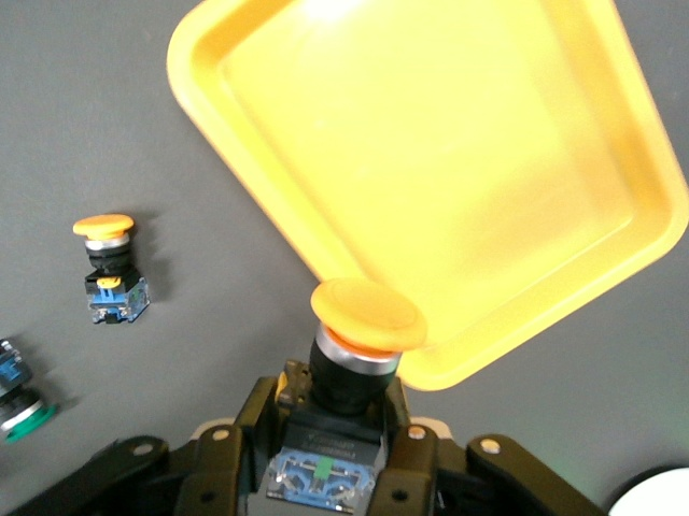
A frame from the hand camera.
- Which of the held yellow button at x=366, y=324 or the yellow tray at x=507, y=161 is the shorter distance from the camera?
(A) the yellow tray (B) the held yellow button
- B
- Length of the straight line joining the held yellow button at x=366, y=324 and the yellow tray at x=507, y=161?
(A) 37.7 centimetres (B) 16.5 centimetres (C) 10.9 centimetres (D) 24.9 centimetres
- D
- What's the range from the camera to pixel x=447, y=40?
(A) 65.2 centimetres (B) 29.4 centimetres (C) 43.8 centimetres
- B
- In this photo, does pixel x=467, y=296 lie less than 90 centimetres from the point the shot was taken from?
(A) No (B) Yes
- B
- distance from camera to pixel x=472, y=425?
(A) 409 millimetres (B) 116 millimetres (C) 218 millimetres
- A
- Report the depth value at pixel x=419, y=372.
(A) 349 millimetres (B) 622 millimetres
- A
